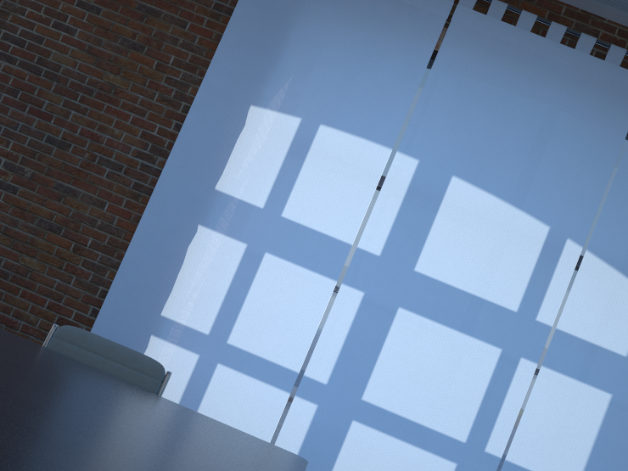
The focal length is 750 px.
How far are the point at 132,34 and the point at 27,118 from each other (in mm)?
889

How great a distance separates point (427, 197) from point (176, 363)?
74.6 inches

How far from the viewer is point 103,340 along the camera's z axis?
10.8ft

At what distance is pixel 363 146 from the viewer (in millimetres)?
4859

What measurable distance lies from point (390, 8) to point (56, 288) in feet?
9.28

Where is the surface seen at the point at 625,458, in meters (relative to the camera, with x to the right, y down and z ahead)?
(1.90, 1.36, 4.46)

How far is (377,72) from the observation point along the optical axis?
494 cm

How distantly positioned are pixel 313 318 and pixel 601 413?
1862 mm

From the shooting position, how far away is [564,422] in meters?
4.51

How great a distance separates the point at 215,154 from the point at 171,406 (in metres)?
2.32

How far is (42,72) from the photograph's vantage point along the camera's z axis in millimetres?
5106

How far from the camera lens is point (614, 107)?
191 inches

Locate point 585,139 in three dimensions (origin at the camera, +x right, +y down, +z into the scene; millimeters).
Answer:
(1733, -609, 4813)

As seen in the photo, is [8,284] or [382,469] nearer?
[382,469]

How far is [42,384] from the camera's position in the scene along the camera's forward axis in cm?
226

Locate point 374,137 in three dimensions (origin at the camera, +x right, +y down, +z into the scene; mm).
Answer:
(389, -622, 4867)

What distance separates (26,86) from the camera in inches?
201

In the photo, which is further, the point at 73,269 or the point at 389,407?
the point at 73,269

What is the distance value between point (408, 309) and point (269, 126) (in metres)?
1.47

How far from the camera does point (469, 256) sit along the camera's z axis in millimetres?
4713

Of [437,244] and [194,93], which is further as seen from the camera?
[194,93]
